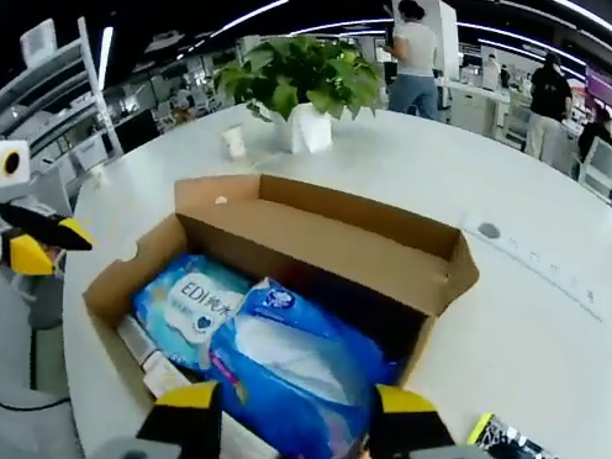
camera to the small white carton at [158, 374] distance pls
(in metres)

Roughly 0.148 m.

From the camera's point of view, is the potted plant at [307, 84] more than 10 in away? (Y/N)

Y.

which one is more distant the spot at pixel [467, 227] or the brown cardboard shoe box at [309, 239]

The spot at pixel [467, 227].

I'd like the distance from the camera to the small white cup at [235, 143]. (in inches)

Roughly 25.6 in.

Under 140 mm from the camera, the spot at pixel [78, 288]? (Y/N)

N.

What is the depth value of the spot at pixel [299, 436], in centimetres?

Roughly 11.8 cm.

